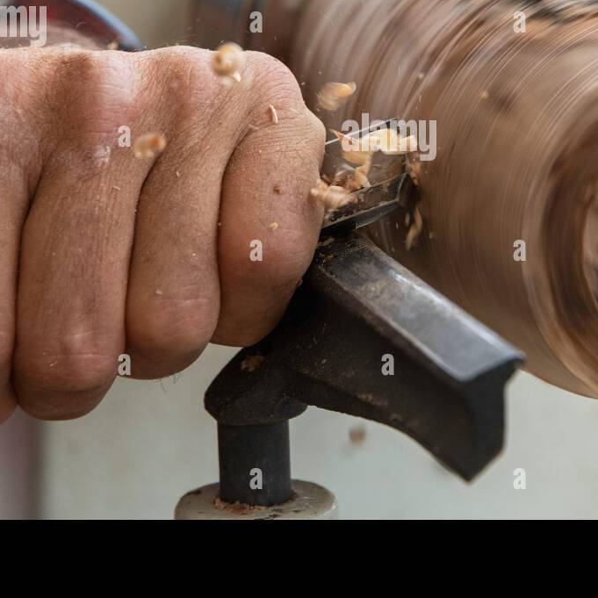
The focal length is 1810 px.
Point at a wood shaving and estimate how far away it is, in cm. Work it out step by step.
Pixel: (374, 145)
Endpoints: (342, 148), (415, 141)
Size in the image = √((415 - 342)² + (148 - 141)²) = 73 px
Physical size ≈ 1.8 cm
Distance from the camera = focal length · physical size / size in the image = 1810 · 1.8 / 73 = 44.6 cm
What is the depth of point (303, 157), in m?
0.430
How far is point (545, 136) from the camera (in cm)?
42.6
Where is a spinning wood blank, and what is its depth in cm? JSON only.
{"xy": [558, 137], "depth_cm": 42.4}
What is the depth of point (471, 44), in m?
0.465
